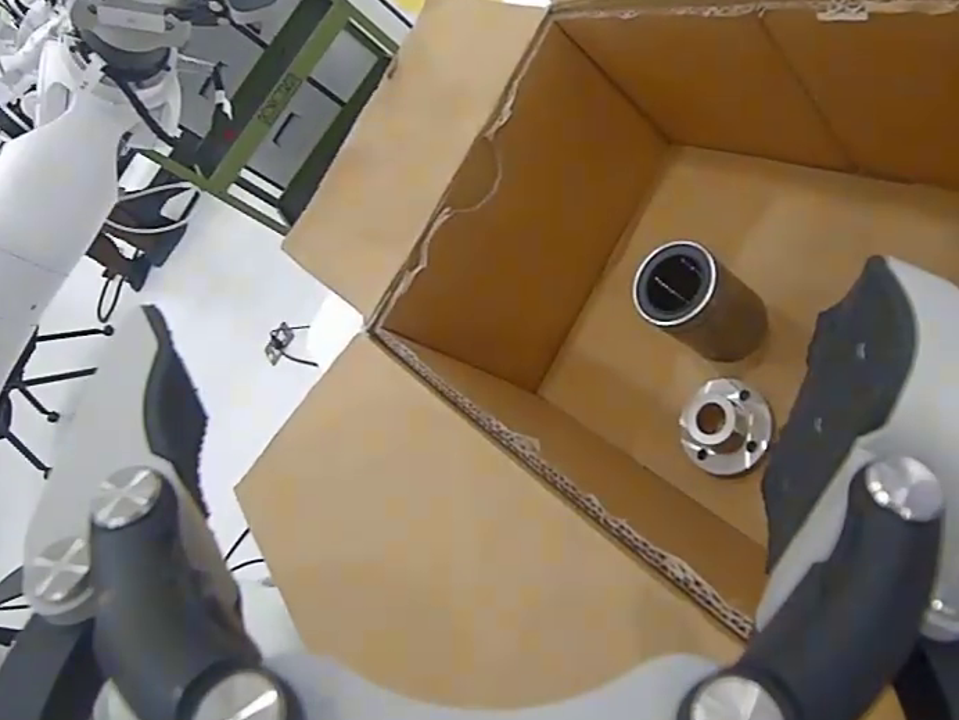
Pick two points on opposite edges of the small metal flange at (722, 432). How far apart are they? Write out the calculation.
True size ~ 5.5 cm
Opposite edges: (699, 468), (752, 389)
Size in the image = sqrt((752 - 699)**2 + (468 - 389)**2) = 95 px
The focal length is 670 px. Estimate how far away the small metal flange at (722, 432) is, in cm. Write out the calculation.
Depth = focal length * true size / size in the image = 670 * 5.5 / 95 = 38.8 cm
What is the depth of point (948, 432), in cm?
7.5
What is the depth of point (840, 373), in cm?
9.1
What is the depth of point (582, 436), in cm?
40.5
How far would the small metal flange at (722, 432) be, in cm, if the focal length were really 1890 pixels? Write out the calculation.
Depth = focal length * true size / size in the image = 1890 * 5.5 / 95 = 109.4 cm
